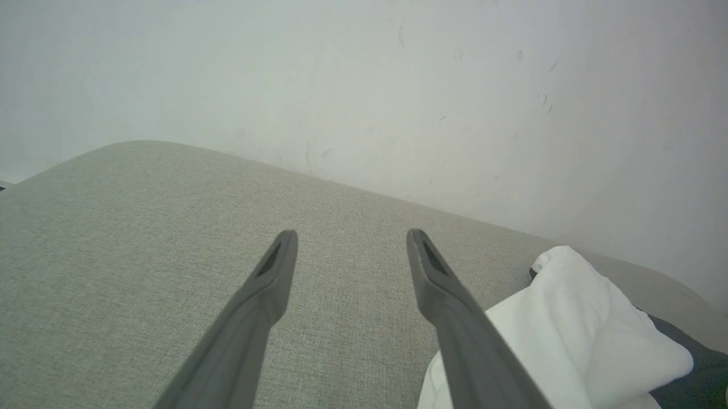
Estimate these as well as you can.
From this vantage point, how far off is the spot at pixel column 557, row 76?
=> Approx. 47 cm.
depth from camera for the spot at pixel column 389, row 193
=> Approx. 61 cm.
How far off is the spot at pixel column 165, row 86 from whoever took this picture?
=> Approx. 53 cm.
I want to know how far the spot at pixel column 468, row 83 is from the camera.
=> Approx. 49 cm.
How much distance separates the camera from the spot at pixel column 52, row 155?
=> Approx. 62 cm.
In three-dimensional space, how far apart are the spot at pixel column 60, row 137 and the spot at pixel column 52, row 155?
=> Approx. 6 cm.
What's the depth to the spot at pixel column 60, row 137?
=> Approx. 60 cm.
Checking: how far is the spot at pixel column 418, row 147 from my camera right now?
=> Approx. 56 cm.
